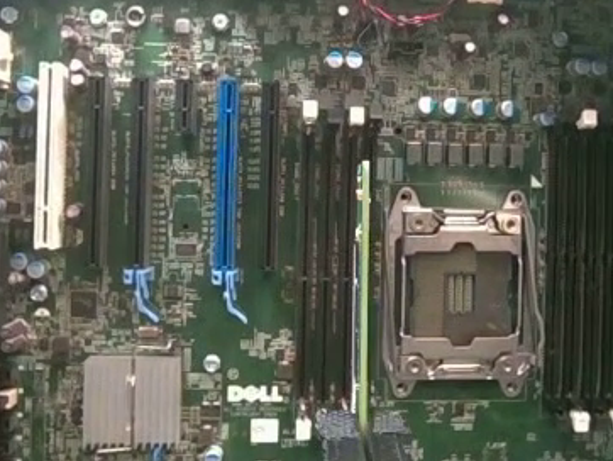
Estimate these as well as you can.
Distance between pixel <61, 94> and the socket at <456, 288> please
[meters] Roughly 0.210 meters in a straight line.
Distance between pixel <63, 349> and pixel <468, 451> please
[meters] Roughly 0.204 meters in a straight line.
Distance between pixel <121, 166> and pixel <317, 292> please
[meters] Roughly 0.112 meters in a straight line.
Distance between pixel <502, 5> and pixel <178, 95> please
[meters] Roughly 0.167 meters in a straight line.
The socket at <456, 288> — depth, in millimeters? Looks like 330 millimeters.
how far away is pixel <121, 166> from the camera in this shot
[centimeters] Approximately 32.1 centimeters.
